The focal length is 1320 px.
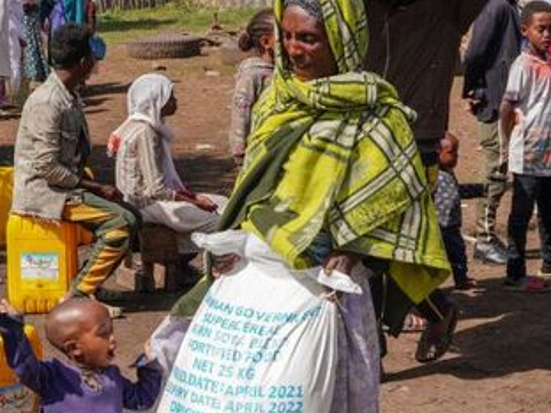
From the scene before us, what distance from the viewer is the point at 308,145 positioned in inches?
155

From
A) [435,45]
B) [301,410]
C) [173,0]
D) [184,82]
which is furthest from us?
[173,0]

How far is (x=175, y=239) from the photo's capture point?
8.07 m

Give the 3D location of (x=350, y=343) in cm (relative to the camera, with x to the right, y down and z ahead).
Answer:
(22, 41, 398)

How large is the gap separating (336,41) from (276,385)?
1.04 m

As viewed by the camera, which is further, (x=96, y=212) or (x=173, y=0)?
(x=173, y=0)

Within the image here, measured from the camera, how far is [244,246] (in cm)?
397

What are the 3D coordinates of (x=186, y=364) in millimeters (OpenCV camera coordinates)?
(-262, 464, 3863)

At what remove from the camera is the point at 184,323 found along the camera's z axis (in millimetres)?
4228

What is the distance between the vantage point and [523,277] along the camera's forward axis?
319 inches

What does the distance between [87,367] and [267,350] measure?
79cm

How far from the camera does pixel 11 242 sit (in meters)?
7.64

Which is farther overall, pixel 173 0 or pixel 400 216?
pixel 173 0

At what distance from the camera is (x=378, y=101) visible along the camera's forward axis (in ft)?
13.0

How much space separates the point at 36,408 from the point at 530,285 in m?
3.52

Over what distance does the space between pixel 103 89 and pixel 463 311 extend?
10.3m

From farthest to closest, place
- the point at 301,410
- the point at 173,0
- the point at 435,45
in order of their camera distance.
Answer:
the point at 173,0, the point at 435,45, the point at 301,410

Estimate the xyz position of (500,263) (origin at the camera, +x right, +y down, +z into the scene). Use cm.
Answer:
(149, 38, 884)

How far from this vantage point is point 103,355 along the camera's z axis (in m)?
4.21

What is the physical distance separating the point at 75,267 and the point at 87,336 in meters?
3.63

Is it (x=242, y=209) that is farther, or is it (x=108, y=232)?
(x=108, y=232)

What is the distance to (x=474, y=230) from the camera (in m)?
9.87

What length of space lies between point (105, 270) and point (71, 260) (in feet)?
1.29
